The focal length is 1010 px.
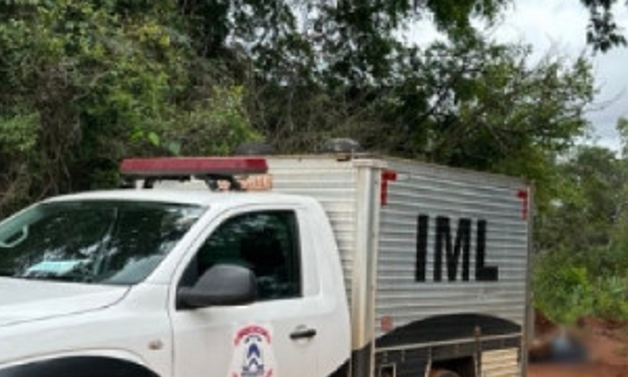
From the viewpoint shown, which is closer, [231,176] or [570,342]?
[231,176]

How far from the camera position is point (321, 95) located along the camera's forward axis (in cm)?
1342

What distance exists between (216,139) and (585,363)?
20.9 ft

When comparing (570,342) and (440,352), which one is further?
(570,342)

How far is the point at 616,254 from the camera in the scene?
24.0m

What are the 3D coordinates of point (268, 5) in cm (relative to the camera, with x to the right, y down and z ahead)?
(-67, -276, 1548)

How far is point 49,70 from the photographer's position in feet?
28.4

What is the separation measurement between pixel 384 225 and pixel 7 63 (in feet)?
13.3

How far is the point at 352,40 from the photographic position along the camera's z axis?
15452mm

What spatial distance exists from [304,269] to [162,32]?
410 centimetres

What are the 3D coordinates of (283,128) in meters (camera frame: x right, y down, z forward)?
(-0.37, -0.73, 12.62)

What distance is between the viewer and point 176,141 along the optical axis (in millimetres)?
8943

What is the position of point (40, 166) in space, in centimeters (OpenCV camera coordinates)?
(-240, -19, 895)

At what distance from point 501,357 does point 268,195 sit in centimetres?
279

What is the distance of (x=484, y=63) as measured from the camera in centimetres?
1544

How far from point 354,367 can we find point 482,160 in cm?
983

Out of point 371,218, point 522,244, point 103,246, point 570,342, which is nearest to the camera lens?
point 103,246

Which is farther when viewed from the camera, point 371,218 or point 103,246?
point 371,218

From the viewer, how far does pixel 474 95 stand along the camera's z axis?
15318mm

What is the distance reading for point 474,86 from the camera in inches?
602

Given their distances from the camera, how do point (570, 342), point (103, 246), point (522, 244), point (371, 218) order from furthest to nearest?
point (570, 342) → point (522, 244) → point (371, 218) → point (103, 246)

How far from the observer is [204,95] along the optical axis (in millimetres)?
10470

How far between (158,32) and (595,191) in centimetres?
2106
